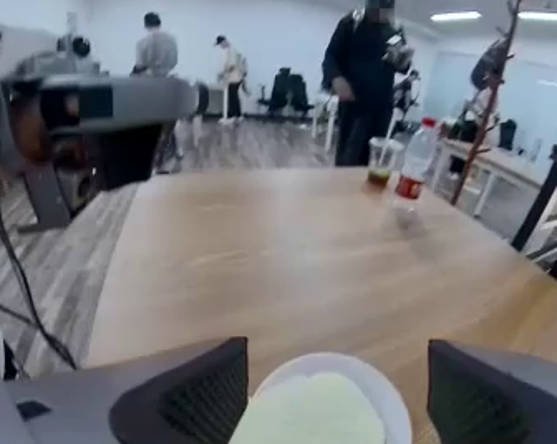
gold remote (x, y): not found
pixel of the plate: (397,418)
